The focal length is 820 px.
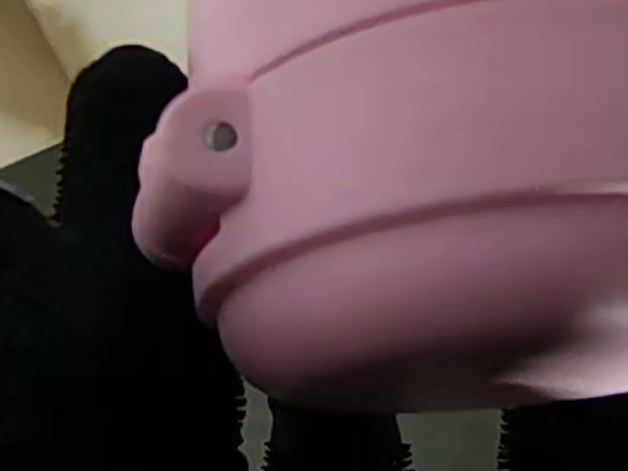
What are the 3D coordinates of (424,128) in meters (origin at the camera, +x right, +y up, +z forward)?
(0.010, 0.009, 0.070)

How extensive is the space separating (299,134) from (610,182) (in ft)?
0.092

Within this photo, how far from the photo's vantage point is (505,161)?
0.222 ft

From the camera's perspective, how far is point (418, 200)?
0.069 m

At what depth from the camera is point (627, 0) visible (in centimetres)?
7.2

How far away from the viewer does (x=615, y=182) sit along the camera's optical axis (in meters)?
0.067

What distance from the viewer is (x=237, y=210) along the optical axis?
0.080 m

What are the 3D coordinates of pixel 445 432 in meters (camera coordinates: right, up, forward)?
(0.116, -0.171, 0.720)

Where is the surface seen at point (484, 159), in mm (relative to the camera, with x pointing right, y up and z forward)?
(14, 6, 68)

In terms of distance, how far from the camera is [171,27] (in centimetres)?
64.2

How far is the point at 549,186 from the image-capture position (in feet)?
0.219

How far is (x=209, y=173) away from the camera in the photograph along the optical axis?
0.257ft

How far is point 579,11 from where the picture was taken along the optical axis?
71mm

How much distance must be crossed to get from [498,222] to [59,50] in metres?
0.581
